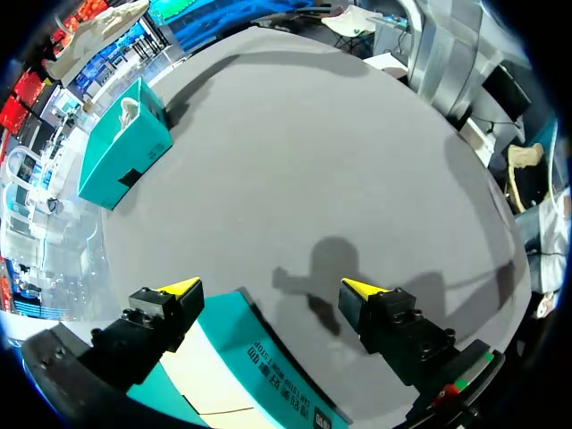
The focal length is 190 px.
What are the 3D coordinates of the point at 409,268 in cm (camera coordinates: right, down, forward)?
(21.1, 8.9, 24.6)

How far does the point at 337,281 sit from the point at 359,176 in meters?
0.180

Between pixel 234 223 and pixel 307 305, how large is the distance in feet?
0.594

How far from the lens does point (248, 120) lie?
388mm

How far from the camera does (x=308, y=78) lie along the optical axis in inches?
15.80

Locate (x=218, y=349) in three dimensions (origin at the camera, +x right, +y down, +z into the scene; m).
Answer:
(-0.061, 0.133, 0.144)

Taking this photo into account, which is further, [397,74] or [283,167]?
[397,74]

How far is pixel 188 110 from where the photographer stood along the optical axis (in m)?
0.455

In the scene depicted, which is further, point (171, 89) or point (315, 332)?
point (171, 89)

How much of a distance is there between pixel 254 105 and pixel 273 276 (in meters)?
0.380

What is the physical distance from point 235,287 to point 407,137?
0.442 metres

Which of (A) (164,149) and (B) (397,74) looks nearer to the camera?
(A) (164,149)

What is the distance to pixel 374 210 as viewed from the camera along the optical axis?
0.932 ft

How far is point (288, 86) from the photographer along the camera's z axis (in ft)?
1.321

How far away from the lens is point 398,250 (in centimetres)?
25.8

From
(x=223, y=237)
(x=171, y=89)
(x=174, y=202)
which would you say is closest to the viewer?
(x=223, y=237)

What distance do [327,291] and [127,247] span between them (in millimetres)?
473

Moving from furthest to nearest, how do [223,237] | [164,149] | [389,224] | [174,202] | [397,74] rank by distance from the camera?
[397,74]
[164,149]
[174,202]
[223,237]
[389,224]

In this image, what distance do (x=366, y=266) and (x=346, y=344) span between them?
131mm

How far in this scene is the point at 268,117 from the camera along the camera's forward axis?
37.9 centimetres

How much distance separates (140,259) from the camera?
34.3cm

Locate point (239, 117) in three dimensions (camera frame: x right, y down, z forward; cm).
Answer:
(-9.4, -22.6, 39.7)

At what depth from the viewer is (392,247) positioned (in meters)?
0.262
